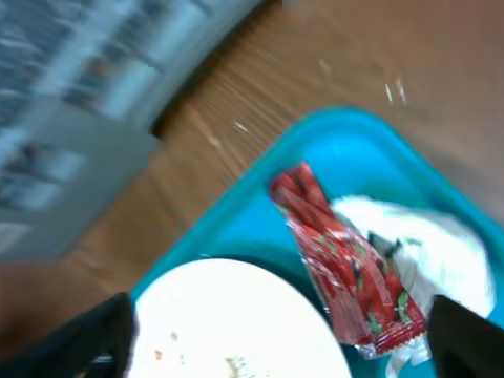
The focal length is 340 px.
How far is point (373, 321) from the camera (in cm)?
19.3
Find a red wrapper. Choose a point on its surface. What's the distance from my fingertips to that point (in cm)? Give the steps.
Where the fingertips would meet: at (278, 312), depth ≈ 9.5 cm
Red wrapper: at (377, 318), depth ≈ 19.2 cm
Forward = object depth - fingertip depth = 19.2 - 9.5 = 9.7 cm
Right of the fingertips ≈ 5.6 cm
Down from the fingertips ≈ 3.9 cm
Distance = √(forward² + right² + down²) = √(9.7² + 5.6² + 3.9²) = 11.9 cm
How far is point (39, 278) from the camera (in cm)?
33.1
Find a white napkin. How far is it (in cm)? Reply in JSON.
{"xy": [440, 260], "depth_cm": 18.8}
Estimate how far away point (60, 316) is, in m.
0.318
